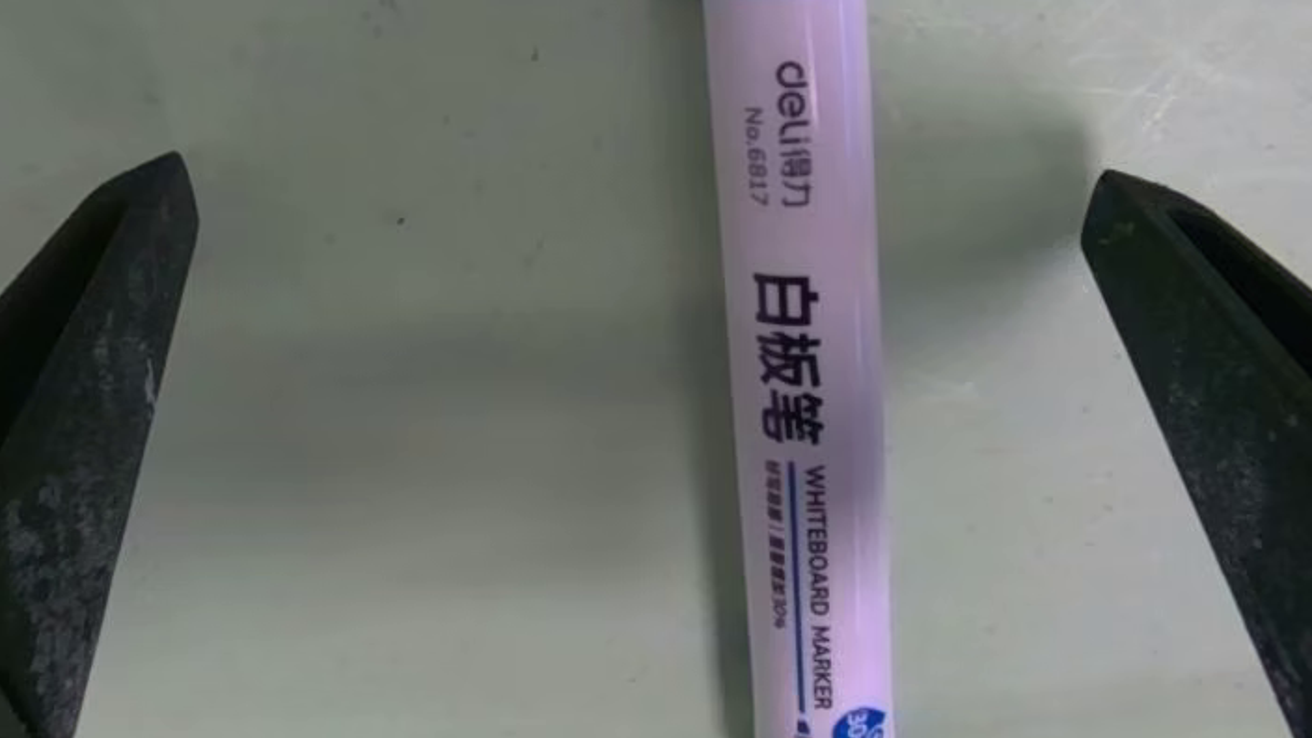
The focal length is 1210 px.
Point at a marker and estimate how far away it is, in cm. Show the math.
Pixel: (807, 338)
Endpoints: (722, 219), (873, 209)
Apparent span = √((873 - 722)² + (219 - 209)²) = 151 px
True span ≈ 1.5 cm
Distance from the camera = focal length · true span / apparent span = 1210 · 1.5 / 151 = 12.0 cm
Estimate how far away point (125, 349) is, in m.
0.103
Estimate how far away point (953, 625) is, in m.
0.150
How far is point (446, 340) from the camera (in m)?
0.137
